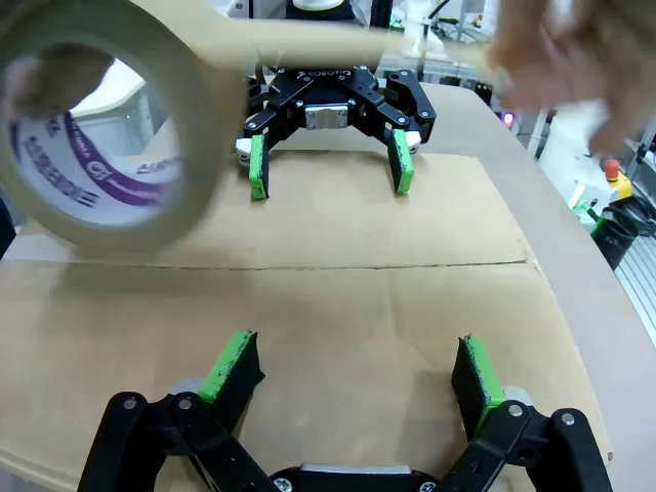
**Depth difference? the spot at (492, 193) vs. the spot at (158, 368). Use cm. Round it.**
10 cm

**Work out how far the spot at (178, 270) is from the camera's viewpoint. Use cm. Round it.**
19 cm

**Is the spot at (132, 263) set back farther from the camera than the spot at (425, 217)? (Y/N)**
N

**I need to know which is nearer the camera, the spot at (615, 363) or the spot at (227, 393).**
the spot at (227, 393)

